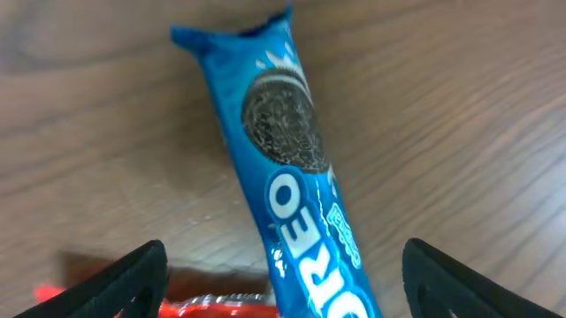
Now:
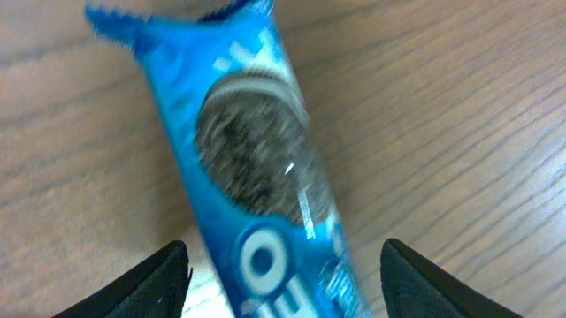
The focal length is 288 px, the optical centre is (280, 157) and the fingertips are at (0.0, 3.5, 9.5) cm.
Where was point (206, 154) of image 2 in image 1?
[248, 123]
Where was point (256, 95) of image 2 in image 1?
[282, 85]
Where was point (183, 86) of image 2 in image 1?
[233, 77]
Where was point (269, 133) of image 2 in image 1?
[290, 110]
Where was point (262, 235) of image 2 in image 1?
[284, 178]
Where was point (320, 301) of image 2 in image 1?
[321, 225]
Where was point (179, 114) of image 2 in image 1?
[229, 96]
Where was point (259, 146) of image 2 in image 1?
[282, 118]
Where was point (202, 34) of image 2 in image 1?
[246, 44]
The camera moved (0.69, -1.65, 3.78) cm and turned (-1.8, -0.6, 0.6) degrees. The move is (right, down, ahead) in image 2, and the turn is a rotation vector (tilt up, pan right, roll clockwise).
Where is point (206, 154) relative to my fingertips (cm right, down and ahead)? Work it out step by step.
In image 1: (248, 123)
Lens distortion: small
Corrected for the turn = (248, 123) rotated by (1.8, 0.6, -0.6) degrees = (251, 114)
Disparity in x = 251 − 206 = 45 px
Pixels from centre = 251 − 280 = -29 px
Depth = (focal length × move right − pixels from centre × move ahead) ÷ disparity = (288 × 0.69 − (-29) × 3.78) ÷ 45 = (198.72 − (-109.62)) ÷ 45 = 308.34 ÷ 45 = 6.9 cm
Right of the camera = (x − centre x) × depth ÷ focal length = (206 − 280) × 6.9 ÷ 288 = -1.8 cm
Down from the camera = (y − centre y) × depth ÷ focal length = (154 − 157) × 6.9 ÷ 288 = -0.1 cm
From the fingertips = (right, down, depth) − fingertips = (-1.8, -0.1, 6.9) − (0.0, 3.5, 9.5) = (-1.8, -3.6, -2.6) cm
Would closing now pinch that exact spot? no
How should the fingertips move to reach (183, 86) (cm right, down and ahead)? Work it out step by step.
In image 1: (233, 77)
Lens distortion: small
Corrected for the turn = (233, 77) rotated by (1.8, 0.6, -0.6) degrees = (235, 68)
Disparity in x = 235 − 183 = 52 px
Pixels from centre = 235 − 280 = -45 px
Depth = (focal length × move right − pixels from centre × move ahead) ÷ disparity = (288 × 0.69 − (-45) × 3.78) ÷ 52 = (198.72 − (-170.1)) ÷ 52 = 368.82 ÷ 52 = 7.1 cm
Right of the camera = (x − centre x) × depth ÷ focal length = (183 − 280) × 7.1 ÷ 288 = -2.4 cm
Down from the camera = (y − centre y) × depth ÷ focal length = (86 − 157) × 7.1 ÷ 288 = -1.8 cm
From the fingertips = (right, down, depth) − fingertips = (-2.4, -1.8, 7.1) − (0.0, 3.5, 9.5) = (-2.4, -5.3, -2.4) cm
Would closing now pinch that exact spot? no
